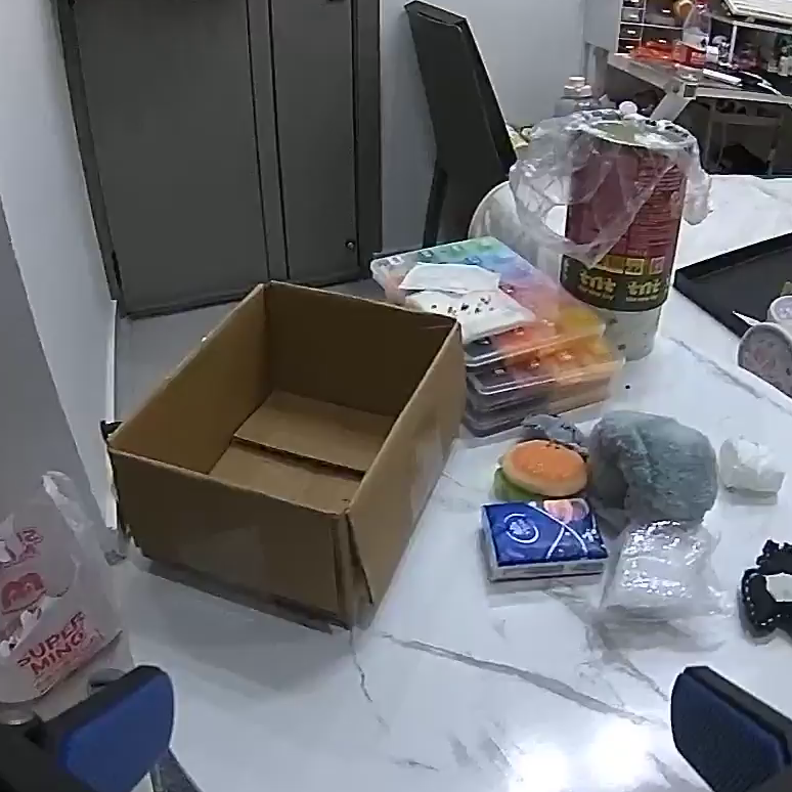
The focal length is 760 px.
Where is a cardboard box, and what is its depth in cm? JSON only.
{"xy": [282, 466], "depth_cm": 54.5}
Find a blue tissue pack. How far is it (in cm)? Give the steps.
Location: (533, 539)
Edges: (483, 542), (601, 535)
Size in the image = sqrt((601 - 483)**2 + (542 - 535)**2) = 118 px
Physical size ~ 7.6 cm
Depth = focal length * physical size / size in the image = 760 * 7.6 / 118 = 48.9 cm
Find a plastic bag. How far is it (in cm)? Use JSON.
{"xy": [33, 595], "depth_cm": 112.6}
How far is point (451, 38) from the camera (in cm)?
148.4
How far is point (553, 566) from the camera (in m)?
0.47
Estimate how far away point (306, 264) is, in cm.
213.5
